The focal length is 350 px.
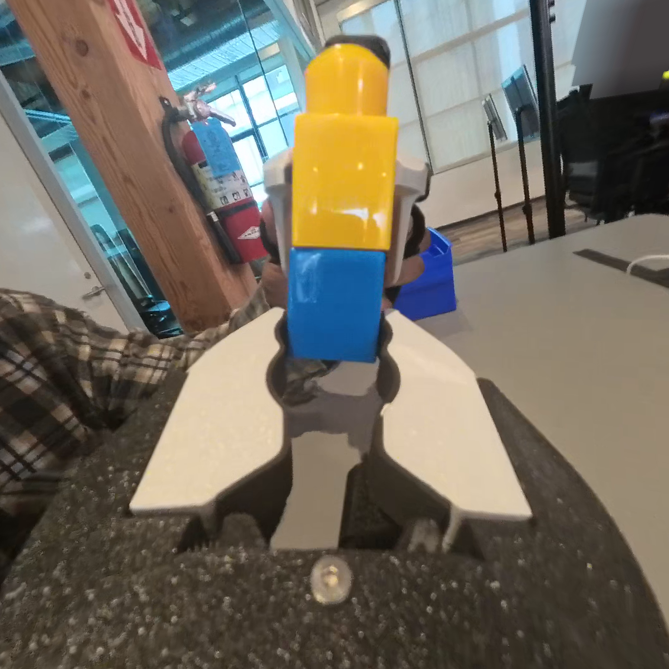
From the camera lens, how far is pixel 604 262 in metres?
0.525

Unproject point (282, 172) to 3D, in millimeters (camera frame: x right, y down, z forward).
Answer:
(-20, -62, 133)

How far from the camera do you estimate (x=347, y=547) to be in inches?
9.48

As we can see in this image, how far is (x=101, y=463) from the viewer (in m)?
0.068

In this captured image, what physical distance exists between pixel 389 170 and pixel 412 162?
4.7cm

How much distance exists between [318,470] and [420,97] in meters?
5.381

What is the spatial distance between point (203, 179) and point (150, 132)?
0.415 ft

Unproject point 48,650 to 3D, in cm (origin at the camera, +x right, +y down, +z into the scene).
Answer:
(-3.6, 4.0, 4.3)

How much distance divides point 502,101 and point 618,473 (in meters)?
5.508

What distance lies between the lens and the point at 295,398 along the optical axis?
0.448m

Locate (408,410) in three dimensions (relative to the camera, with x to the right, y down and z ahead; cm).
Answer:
(1.7, 1.8, 8.3)

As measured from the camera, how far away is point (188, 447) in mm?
72

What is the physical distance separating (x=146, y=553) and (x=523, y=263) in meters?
0.708

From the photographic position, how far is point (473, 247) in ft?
12.112

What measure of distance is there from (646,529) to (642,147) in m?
2.449

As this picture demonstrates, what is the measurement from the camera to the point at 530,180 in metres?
4.592

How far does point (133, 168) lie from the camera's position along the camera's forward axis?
0.756m

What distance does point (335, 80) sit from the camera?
0.105 meters
